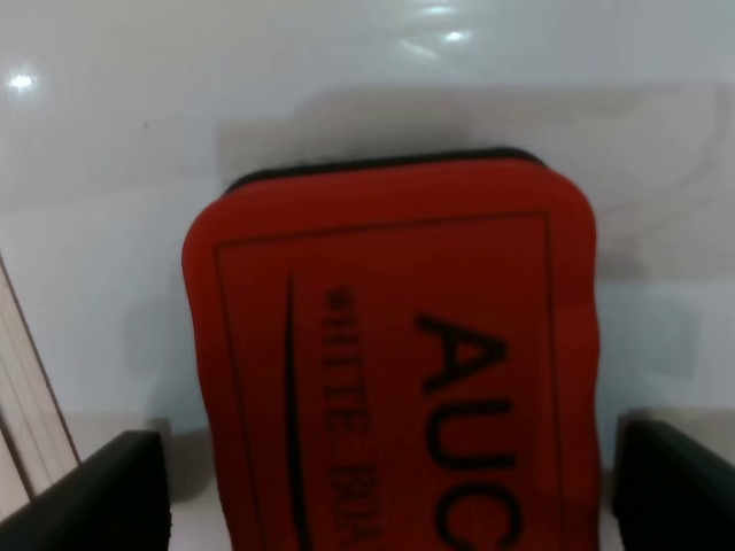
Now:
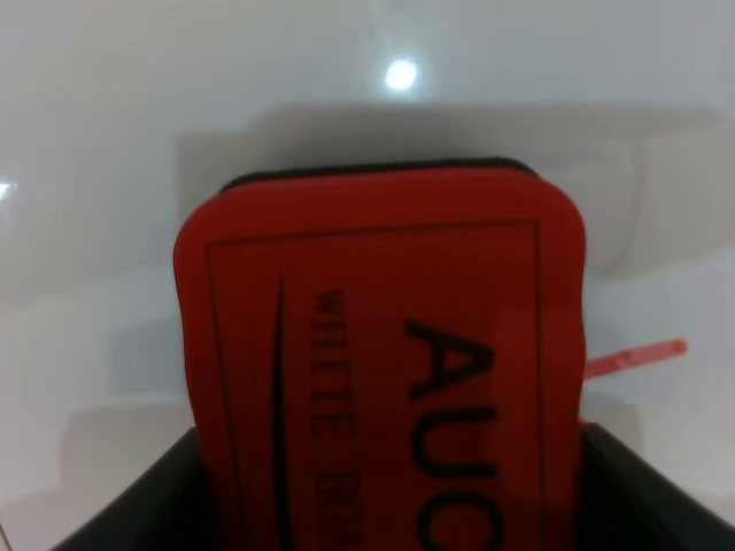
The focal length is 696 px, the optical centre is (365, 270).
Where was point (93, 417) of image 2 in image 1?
out of view
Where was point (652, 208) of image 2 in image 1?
out of view
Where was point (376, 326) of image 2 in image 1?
moved
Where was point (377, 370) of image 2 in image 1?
moved
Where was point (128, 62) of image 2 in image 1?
out of view
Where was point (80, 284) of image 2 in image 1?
out of view
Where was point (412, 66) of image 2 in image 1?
out of view
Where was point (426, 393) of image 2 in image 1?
moved
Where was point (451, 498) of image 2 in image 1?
moved
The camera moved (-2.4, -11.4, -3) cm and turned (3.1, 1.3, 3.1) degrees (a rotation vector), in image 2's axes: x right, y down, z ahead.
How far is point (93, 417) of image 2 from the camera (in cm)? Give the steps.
Match in image 1: out of view, so can't triangulate
Estimated depth ≈ 12.4 cm
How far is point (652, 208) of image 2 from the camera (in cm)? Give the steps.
Match in image 1: out of view, so can't triangulate
Estimated depth ≈ 11.8 cm
